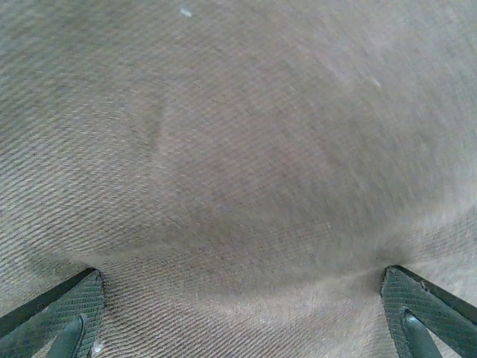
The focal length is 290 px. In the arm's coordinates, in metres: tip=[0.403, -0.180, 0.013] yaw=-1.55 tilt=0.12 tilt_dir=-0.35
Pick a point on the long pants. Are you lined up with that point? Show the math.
Long pants: pixel (246, 134)
Spot straight below the gripper: (241, 269)
Gap right in the picture ~ 0.002 m
Gap up in the picture ~ 0.047 m
Picture right, in the arm's axes = (cos(yaw), sin(yaw)) = (cos(-1.55), sin(-1.55)) = (0.021, -1.000)
Picture up, in the arm's axes = (-sin(yaw), cos(yaw)) = (1.000, 0.021)
Move = gap right * picture right + gap up * picture up = 0.002 * (0.021, -1.000) + 0.047 * (1.000, 0.021) = (0.047, -0.001) m
Target = tip + move = (0.403, -0.180) + (0.047, -0.001) = (0.450, -0.181) m
Length of the move = sqrt(0.047**2 + (-0.001)**2) = 0.047 m
Lined up (within 0.02 m)? 0.047 >= 0.02, so no
